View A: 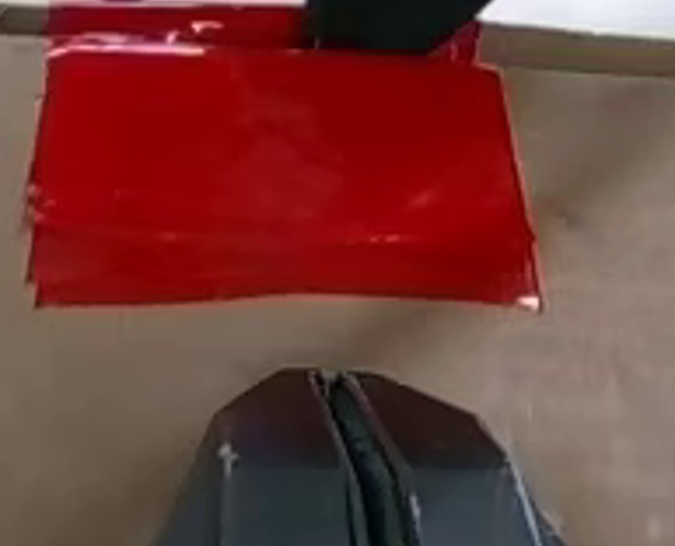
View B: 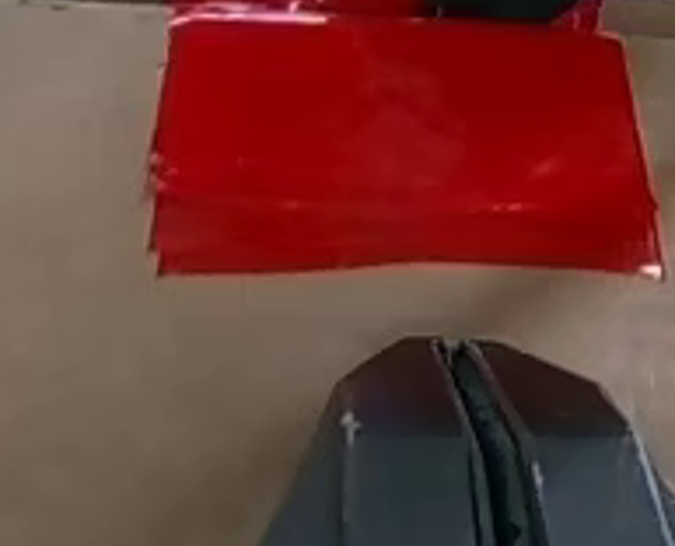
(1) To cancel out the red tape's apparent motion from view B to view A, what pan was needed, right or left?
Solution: left
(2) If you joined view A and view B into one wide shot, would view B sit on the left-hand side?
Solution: yes
